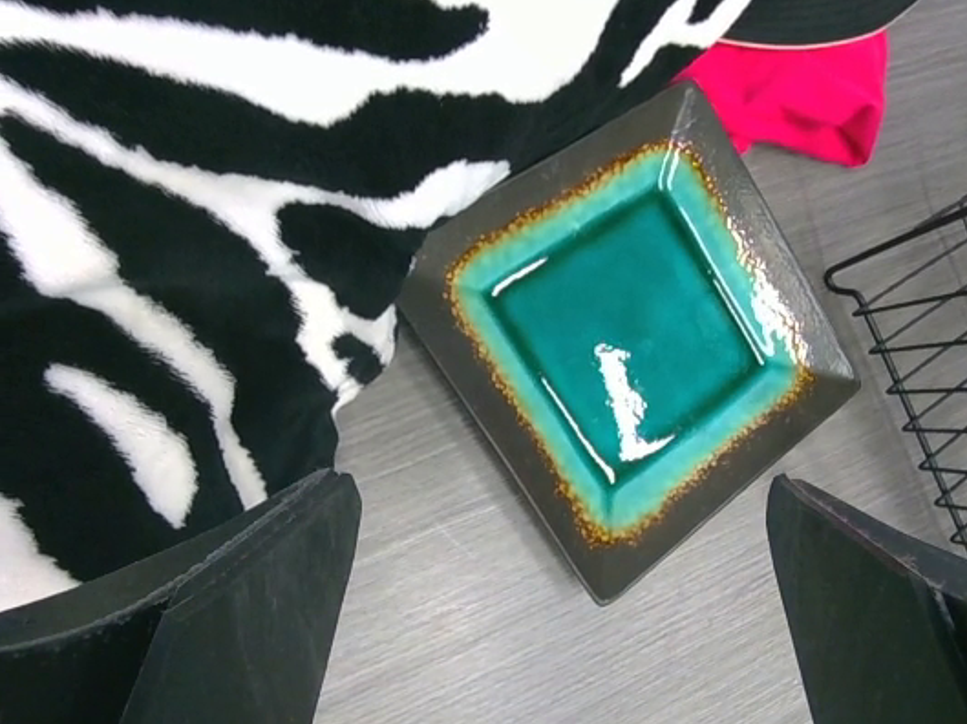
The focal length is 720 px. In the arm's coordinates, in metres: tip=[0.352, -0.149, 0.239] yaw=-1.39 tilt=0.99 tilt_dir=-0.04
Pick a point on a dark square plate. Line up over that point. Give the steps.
Dark square plate: pixel (618, 313)
Going straight down, the gripper lands at: (422, 468)
Offset right in the image ≈ 0.101 m
Offset up in the image ≈ 0.083 m
Image right, in the arm's axes = (cos(yaw), sin(yaw)) = (cos(-1.39), sin(-1.39)) = (0.180, -0.984)
Image up, in the arm's axes = (-sin(yaw), cos(yaw)) = (0.984, 0.180)
Move = offset right × image right + offset up × image up = 0.101 × (0.180, -0.984) + 0.083 × (0.984, 0.180) = (0.100, -0.084) m
Target = tip + move = (0.352, -0.149) + (0.100, -0.084) = (0.452, -0.233) m
Length of the move = √(0.100² + (-0.084)²) = 0.131 m
Lined up before moving (within 0.02 m)? 0.131 ≥ 0.02, so no
